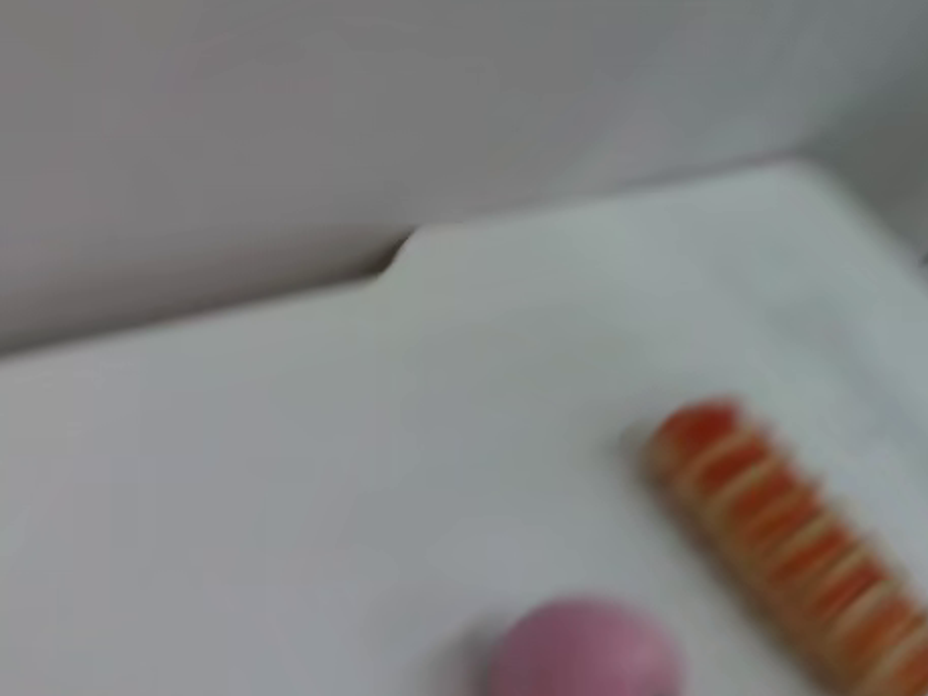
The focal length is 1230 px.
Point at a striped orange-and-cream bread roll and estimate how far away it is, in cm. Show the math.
Position in the image: (794, 559)
Opposite edges: (753, 596), (842, 515)
Span in the image = sqrt((842 - 753)**2 + (596 - 515)**2) = 120 px
Real span ~ 6.2 cm
Depth = focal length * real span / span in the image = 1230 * 6.2 / 120 = 63.5 cm
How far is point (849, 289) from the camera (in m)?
0.875
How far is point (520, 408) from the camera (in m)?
0.693
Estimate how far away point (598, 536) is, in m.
0.660
